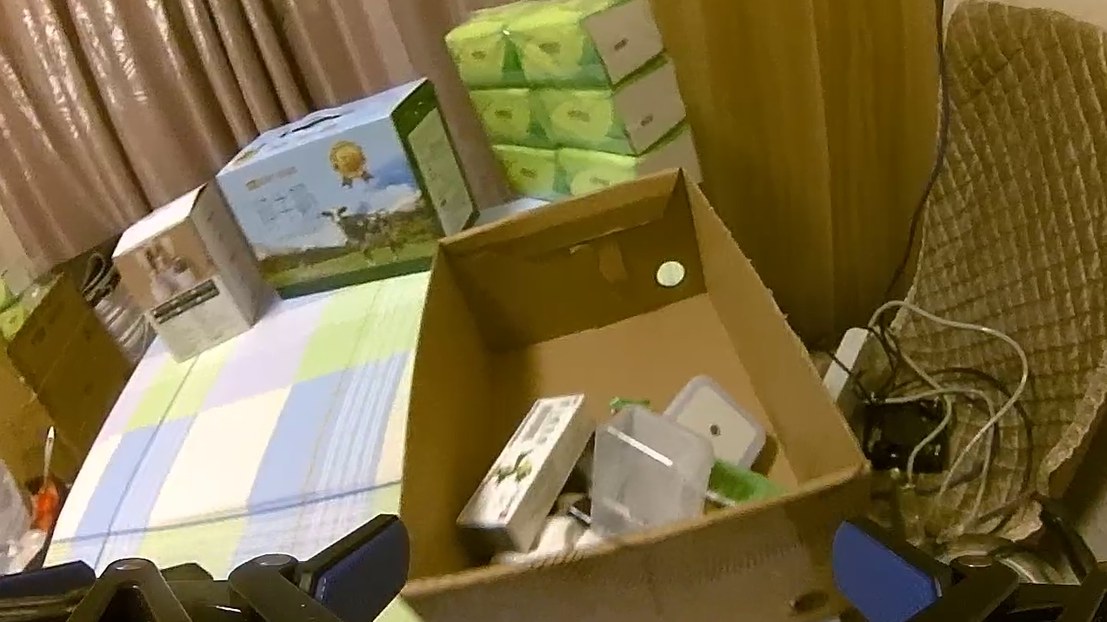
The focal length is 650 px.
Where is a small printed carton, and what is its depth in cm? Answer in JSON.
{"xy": [529, 469], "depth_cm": 38.9}
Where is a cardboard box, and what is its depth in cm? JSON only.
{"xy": [624, 599], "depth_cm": 28.6}
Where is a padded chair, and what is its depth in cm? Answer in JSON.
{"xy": [1059, 215], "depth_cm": 56.6}
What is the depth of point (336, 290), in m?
0.779
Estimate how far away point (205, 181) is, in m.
1.492
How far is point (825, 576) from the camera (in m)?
0.304
